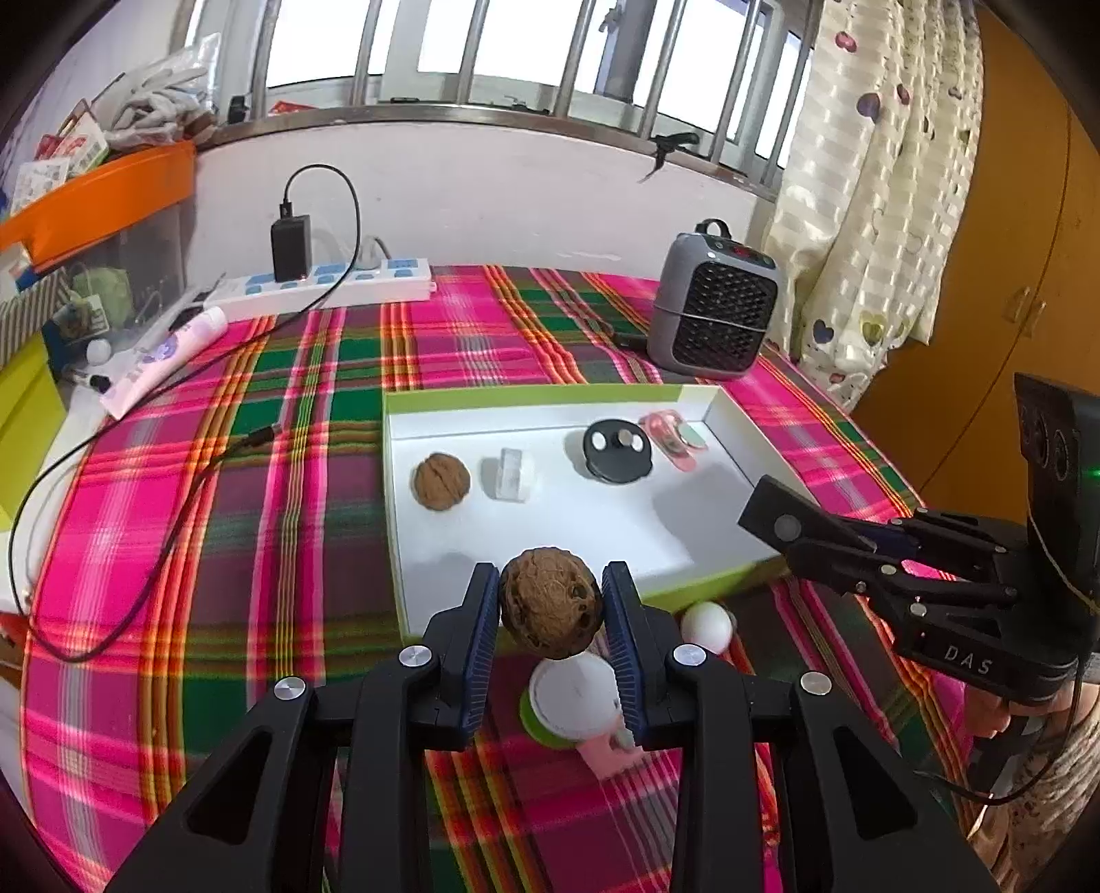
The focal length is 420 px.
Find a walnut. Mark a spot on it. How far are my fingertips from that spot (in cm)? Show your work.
Where the fingertips would meet: pixel (549, 577), depth: about 13.1 cm
Walnut: pixel (551, 603), depth: about 10.3 cm
Ahead = object depth - fingertip depth = 10.3 - 13.1 = -2.8 cm
Right of the fingertips: about 0.1 cm
Down from the fingertips: about 0.0 cm
Distance = sqrt(ahead^2 + right^2 + down^2) = sqrt((-2.8)^2 + 0.1^2 + 0.0^2) = 2.8 cm
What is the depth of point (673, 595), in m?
0.170
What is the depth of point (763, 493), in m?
0.174
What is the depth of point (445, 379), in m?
0.301
